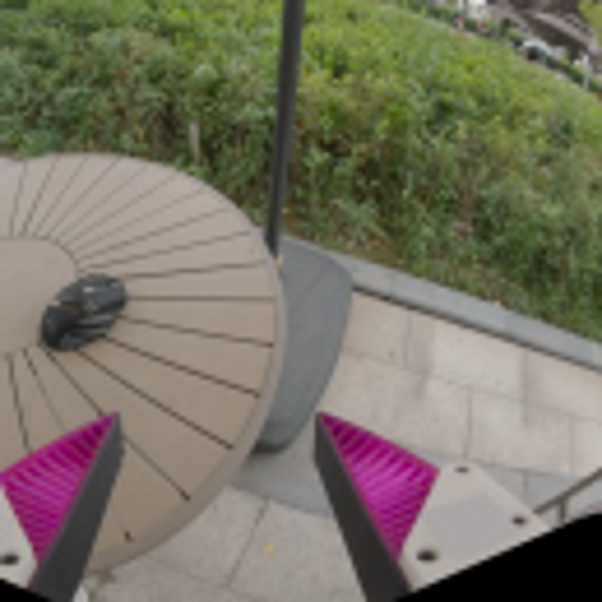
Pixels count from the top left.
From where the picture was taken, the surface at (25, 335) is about 0.4 m away.
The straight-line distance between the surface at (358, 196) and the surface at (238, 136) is 0.6 m.
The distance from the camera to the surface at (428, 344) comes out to 1.7 m.
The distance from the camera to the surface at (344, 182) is 1.7 m.
